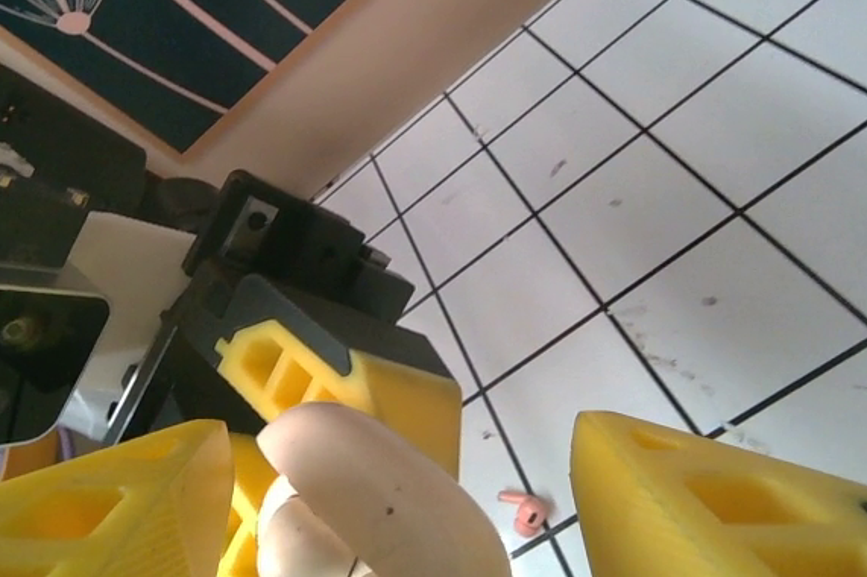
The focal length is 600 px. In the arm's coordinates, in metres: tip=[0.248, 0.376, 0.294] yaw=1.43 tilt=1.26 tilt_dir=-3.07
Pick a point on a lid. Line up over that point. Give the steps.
Lid: pixel (371, 492)
Going straight down, the gripper lands at: (404, 449)
Error right in the image ≈ -0.004 m
Error up in the image ≈ -0.006 m
Image right, in the arm's axes = (cos(yaw), sin(yaw)) = (cos(1.43), sin(1.43)) = (0.140, 0.990)
Image up, in the arm's axes = (-sin(yaw), cos(yaw)) = (-0.990, 0.140)
Move = error right × image right + error up × image up = -0.004 × (0.140, 0.990) + (-0.006) × (-0.990, 0.140) = (0.005, -0.005) m
Goal = tip + move = (0.248, 0.376) + (0.005, -0.005) = (0.253, 0.371) m
Length of the move = √(0.005² + (-0.005)²) = 0.007 m
Lined up before moving (within 0.02 m)? 0.007 < 0.02, so yes
